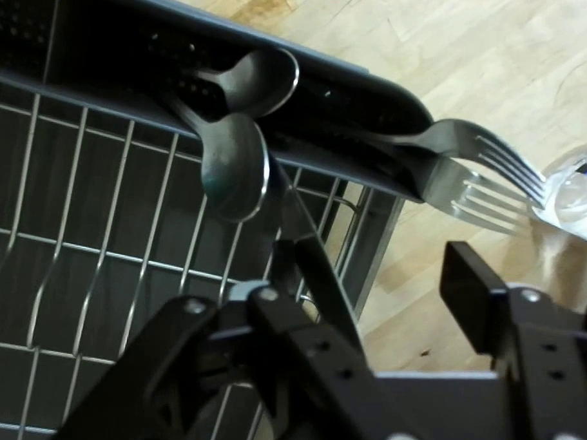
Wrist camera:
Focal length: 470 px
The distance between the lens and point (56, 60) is twenty-two centimetres.
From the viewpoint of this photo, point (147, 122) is twenty-two centimetres away.
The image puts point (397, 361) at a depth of forty-eight centimetres.
